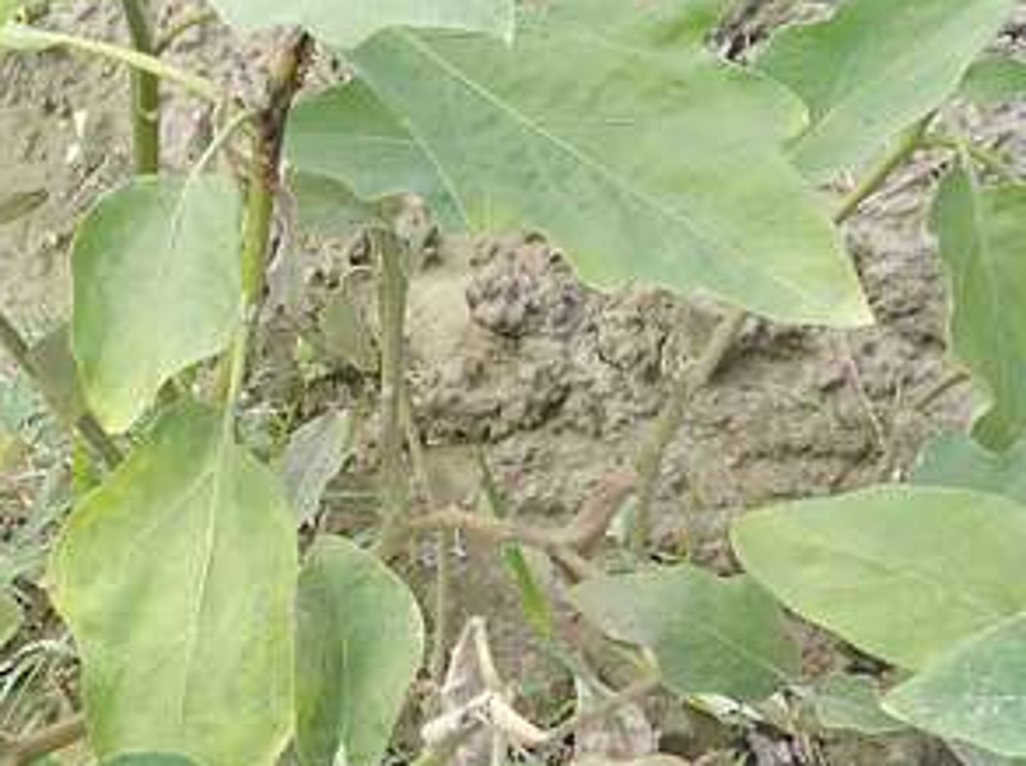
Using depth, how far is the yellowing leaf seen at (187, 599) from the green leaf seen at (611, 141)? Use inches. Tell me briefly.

Straight line: 6.7 inches.

